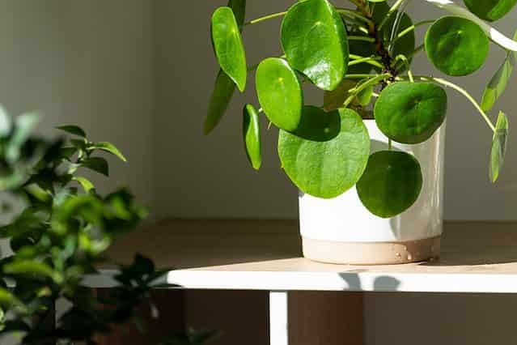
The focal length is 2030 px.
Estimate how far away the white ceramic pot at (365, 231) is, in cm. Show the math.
Endpoints: (299, 195), (443, 195)
Actual size ~ 12.6 cm
Size in the image = 443 - 299 = 144 px
Distance from the camera = focal length * actual size / size in the image = 2030 * 12.6 / 144 = 177.6 cm
